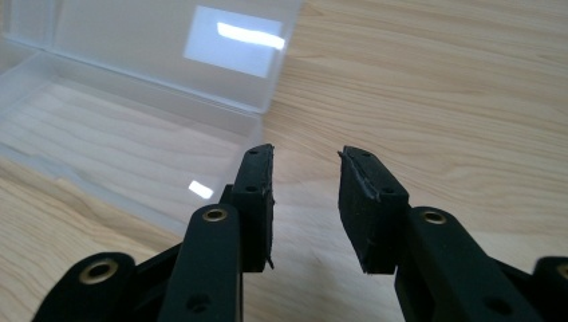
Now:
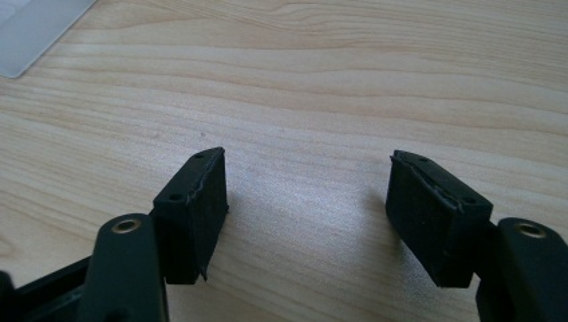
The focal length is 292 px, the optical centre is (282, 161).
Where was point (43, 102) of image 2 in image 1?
hidden
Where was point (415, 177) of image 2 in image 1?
on the gripper
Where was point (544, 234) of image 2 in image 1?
on the gripper
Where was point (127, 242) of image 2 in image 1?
on the gripper
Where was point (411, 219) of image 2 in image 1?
on the gripper
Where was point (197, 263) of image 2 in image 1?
on the gripper
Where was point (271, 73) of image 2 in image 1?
hidden
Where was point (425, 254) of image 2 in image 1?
on the gripper
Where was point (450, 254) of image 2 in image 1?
on the gripper
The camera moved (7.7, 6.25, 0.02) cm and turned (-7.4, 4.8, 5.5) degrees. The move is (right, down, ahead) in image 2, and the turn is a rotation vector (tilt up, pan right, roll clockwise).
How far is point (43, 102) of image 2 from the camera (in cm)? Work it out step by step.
In image 1: hidden, so can't triangulate
Depth by eye: about 13.0 cm
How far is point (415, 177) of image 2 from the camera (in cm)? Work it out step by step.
In image 1: it moves with the camera, so can't triangulate
Depth by eye: about 8.0 cm
